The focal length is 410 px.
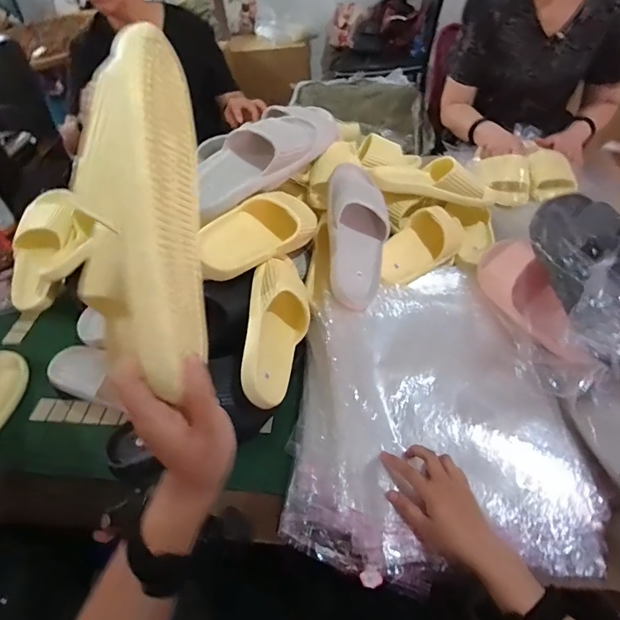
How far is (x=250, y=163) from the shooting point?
0.627 metres

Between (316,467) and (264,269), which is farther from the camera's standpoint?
(264,269)

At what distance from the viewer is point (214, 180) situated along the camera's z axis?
2.006 ft

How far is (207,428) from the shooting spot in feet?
0.928

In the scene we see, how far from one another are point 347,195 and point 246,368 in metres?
0.312

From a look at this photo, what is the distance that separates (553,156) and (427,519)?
79.3 centimetres

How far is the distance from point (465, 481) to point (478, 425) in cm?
8.0

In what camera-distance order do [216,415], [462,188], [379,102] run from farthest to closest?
[379,102], [462,188], [216,415]

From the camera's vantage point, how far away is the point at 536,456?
50.8 cm

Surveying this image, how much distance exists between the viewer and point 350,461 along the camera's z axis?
517 millimetres

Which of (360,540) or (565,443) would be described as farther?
(565,443)

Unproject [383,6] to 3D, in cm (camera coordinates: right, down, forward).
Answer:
(34.0, -140.4, 188.7)

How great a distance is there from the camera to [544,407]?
0.550 meters

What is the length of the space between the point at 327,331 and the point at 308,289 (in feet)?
0.345

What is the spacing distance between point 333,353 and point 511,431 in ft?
0.835

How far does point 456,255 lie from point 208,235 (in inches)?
18.07

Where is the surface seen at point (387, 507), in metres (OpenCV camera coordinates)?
(0.094, 0.240, 0.496)

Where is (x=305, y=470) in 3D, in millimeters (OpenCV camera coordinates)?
(-6, 212, 539)

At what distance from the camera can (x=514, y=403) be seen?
0.554 metres

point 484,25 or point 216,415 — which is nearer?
point 216,415

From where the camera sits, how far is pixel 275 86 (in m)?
2.107

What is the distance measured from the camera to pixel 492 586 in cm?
41.7

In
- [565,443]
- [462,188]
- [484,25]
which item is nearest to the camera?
[565,443]
